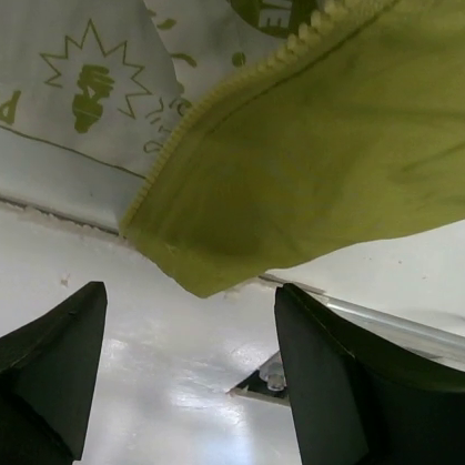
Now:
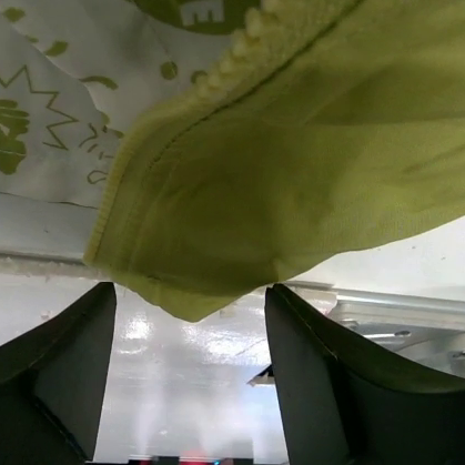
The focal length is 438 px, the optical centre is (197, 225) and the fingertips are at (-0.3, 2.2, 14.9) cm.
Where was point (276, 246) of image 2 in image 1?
[288, 229]
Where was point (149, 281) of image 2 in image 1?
[171, 251]
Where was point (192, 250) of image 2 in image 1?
[217, 225]
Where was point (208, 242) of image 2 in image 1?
[232, 219]
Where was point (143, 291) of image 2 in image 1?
[163, 262]
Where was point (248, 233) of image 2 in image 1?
[267, 215]
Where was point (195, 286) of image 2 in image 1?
[211, 261]
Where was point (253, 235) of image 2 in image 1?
[270, 216]
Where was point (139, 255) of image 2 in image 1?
[169, 224]
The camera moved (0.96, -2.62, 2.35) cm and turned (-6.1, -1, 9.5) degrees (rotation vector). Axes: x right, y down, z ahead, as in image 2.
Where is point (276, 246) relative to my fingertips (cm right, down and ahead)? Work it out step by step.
In image 1: (288, 229)
Lens distortion: small
Corrected for the turn = (288, 229) rotated by (6.1, 1, -9.5) degrees = (292, 166)
Shift in y = 166 - 246 = -80 px
Pixels from centre = 166 - 225 = -59 px
Depth = (focal length * move down - pixels from centre * move ahead) / shift = (438 * (-2.62) - (-59) * 2.35) / (-80) = (-1147.56 - (-138.65)) / (-80) = -1008.91 / (-80) = 12.6 cm
Right of the camera = (x - centre x) * depth / focal length = (276 - 197) * 12.6 / 438 = 2.3 cm
Down from the camera = (y - centre y) * depth / focal length = (246 - 225) * 12.6 / 438 = 0.6 cm
Offset = (right, down, depth) - fingertips = (2.3, 0.6, 12.6) - (-0.3, 2.2, 14.9) = (2.6, -1.6, -2.3) cm
If I closed now, would that point be between the fingertips? no
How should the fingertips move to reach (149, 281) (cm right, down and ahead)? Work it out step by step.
In image 1: (171, 251)
Lens distortion: small
Corrected for the turn = (171, 251) rotated by (6.1, 1, -9.5) degrees = (179, 208)
Shift in y = 208 - 281 = -73 px
Pixels from centre = 208 - 225 = -17 px
Depth = (focal length * move down - pixels from centre * move ahead) / shift = (438 * (-2.62) - (-17) * 2.35) / (-73) = (-1147.56 - (-39.95)) / (-73) = -1107.61 / (-73) = 15.2 cm
Right of the camera = (x - centre x) * depth / focal length = (149 - 197) * 15.2 / 438 = -1.7 cm
Down from the camera = (y - centre y) * depth / focal length = (281 - 225) * 15.2 / 438 = 1.9 cm
Offset = (right, down, depth) - fingertips = (-1.7, 1.9, 15.2) - (-0.3, 2.2, 14.9) = (-1.4, -0.3, 0.3) cm
If I closed now, would that point be between the fingertips? yes
